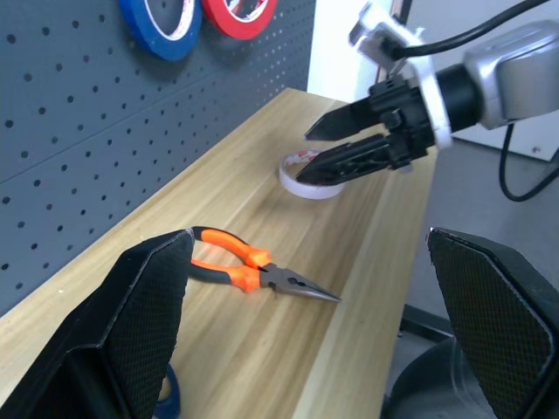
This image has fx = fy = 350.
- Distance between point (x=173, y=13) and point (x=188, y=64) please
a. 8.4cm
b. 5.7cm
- b. 5.7cm
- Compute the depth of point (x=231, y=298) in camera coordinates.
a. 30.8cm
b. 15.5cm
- a. 30.8cm
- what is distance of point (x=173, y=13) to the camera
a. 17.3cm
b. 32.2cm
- b. 32.2cm
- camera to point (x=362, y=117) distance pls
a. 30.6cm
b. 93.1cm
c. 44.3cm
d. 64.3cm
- a. 30.6cm
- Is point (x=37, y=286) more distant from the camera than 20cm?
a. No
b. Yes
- b. Yes
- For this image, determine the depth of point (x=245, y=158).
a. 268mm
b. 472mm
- b. 472mm
